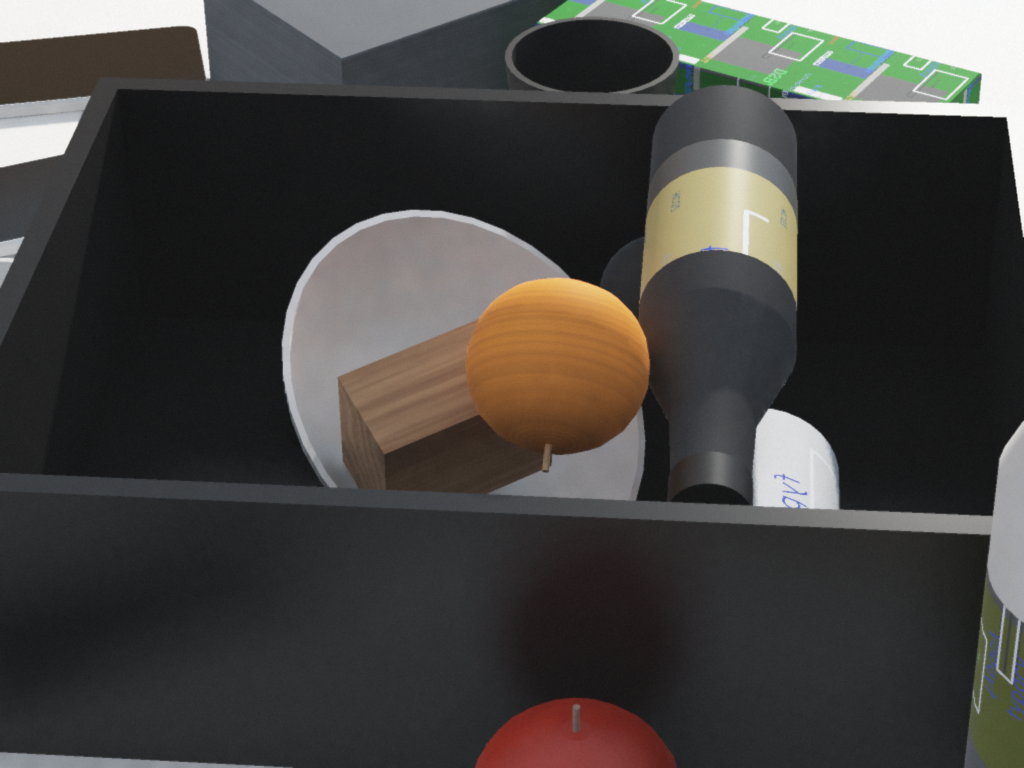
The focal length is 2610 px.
Work out how far the bottle at (719,283) is from the camera's viewpoint. I need it in cm.
96.2
Is the point at (198,499) farther from the camera than the point at (592,189)?
No
For this image, determine the depth of the point at (66,201). I need it in cm.
104.9
As seen in the photo, which lies farther from the camera: the point at (941,714) or the point at (918,378)?
point at (918,378)
I'd like the distance from the camera to the point at (760,424). I need it in cm.
100.4
Using depth, how far is the point at (941,714) from the bottle at (719,283) in cm?
17.7
Estimate how far the point at (865,588) lies from the point at (760,424) in the physical scene. I need it in cm.
13.8
The point at (198,499) is how far from the point at (66,201) in cm?
21.4
